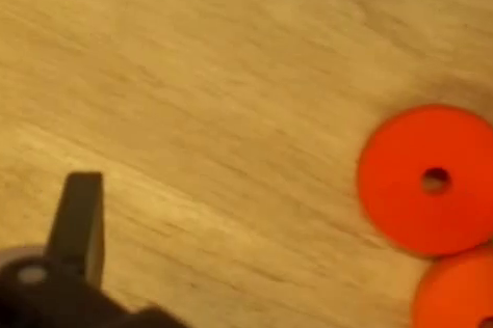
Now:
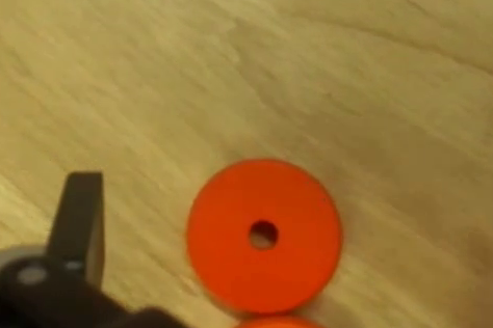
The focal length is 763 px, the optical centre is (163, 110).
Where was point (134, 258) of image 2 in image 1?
[311, 228]
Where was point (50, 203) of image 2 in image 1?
[219, 199]
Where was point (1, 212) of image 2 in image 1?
[176, 218]
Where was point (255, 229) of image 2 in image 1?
[425, 177]
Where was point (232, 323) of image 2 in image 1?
[423, 266]
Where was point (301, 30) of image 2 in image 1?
out of view
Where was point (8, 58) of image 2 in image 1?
[139, 75]
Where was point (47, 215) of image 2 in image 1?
[219, 210]
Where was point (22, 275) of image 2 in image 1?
on the gripper
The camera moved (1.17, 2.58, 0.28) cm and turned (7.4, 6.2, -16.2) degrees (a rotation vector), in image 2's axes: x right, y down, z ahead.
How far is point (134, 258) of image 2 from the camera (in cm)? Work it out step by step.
Match in image 1: (311, 228)
Lens distortion: small
With the camera's turn undone = (311, 228) rotated by (-7.4, -6.2, 16.2) degrees = (178, 354)
Shift in y = 354 − 258 = 96 px
Pixels from centre = 354 − 110 = 244 px
Depth = (focal length × move down − pixels from centre × move ahead) / shift = (763 × 2.58 − 244 × 0.28) / 96 = (1968.54 − 68.32) / 96 = 1900.22 / 96 = 19.8 cm
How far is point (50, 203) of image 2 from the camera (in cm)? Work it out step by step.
Match in image 1: (219, 199)
Lens distortion: small
With the camera's turn undone = (219, 199) rotated by (-7.4, -6.2, 16.2) degrees = (96, 300)
Shift in y = 300 − 203 = 97 px
Pixels from centre = 300 − 110 = 190 px
Depth = (focal length × move down − pixels from centre × move ahead) / shift = (763 × 2.58 − 190 × 0.28) / 97 = (1968.54 − 53.2) / 97 = 1915.34 / 97 = 19.7 cm
